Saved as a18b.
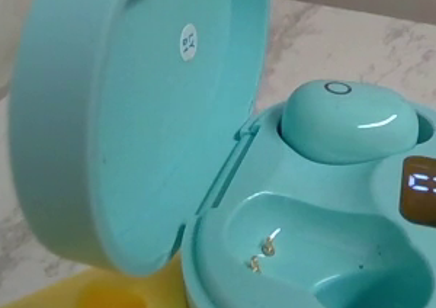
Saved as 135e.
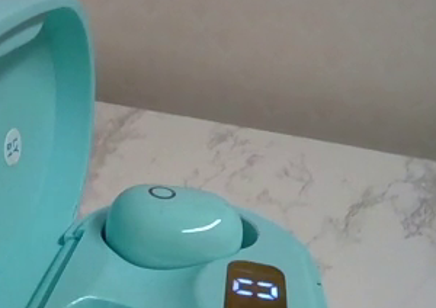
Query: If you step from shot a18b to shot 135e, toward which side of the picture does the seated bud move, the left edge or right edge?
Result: left edge
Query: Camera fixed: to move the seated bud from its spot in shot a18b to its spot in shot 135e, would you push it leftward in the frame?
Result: yes
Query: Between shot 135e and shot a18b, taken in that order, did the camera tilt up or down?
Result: down
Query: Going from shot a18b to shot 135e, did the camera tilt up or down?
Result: up
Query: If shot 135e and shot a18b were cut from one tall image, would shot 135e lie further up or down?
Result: up
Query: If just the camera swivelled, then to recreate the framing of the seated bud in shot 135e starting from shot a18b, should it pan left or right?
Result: right
